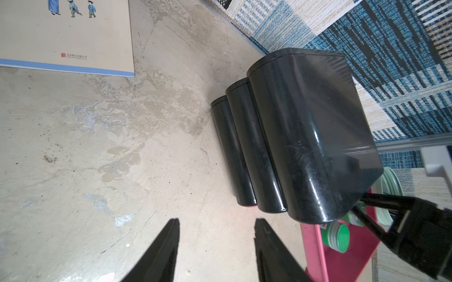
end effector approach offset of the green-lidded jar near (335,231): 0.071 m.
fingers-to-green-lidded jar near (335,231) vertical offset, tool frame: Down by 0.111 m.
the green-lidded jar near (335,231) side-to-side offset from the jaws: Right by 0.154 m.
